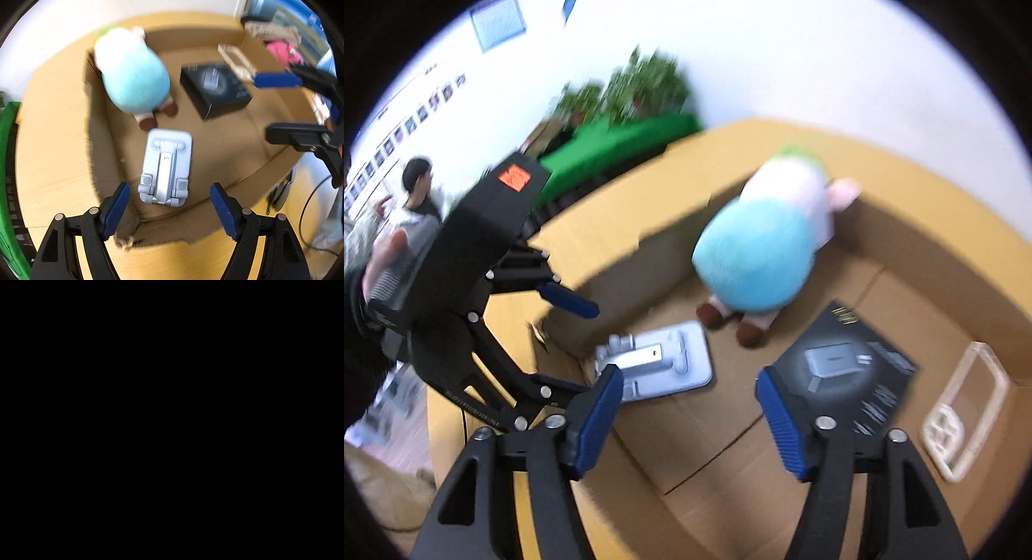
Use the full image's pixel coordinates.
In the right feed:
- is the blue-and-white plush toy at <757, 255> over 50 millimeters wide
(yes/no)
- yes
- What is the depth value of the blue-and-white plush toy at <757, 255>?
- Around 194 millimeters.
